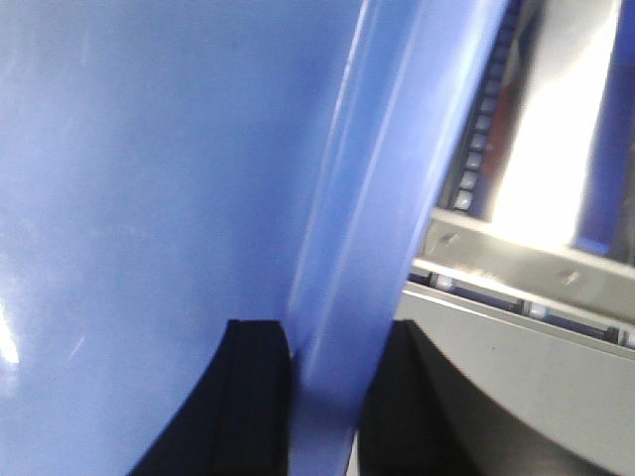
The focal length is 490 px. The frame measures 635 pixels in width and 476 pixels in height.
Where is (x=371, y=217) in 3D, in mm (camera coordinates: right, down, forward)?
(10, -1, 92)

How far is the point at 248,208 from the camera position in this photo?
6.00 inches

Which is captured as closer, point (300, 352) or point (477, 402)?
point (477, 402)

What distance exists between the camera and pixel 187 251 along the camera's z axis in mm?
154

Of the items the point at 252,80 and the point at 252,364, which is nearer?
the point at 252,364

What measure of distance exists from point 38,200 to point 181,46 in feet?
0.212

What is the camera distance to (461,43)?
85 millimetres

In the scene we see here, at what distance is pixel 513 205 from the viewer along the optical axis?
0.797 ft

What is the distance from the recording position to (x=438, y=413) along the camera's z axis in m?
0.074

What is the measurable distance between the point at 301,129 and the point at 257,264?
0.044m

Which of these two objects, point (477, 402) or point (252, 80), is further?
point (252, 80)

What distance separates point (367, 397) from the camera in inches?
3.47

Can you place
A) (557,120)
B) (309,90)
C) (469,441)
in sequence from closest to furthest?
(469,441), (309,90), (557,120)

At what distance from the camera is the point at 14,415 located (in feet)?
0.529

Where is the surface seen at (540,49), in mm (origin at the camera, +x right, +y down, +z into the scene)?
(111, -86, 246)

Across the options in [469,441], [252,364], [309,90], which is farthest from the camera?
[309,90]

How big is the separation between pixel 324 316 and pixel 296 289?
0.177 ft

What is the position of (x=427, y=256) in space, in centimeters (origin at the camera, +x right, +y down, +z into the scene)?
(6.0, 1.9, 26.6)

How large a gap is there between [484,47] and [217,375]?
7.4 cm

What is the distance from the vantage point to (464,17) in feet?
0.273

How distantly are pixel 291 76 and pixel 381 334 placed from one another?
0.088m

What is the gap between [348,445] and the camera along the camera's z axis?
0.315 ft

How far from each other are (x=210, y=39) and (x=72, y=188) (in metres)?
0.062
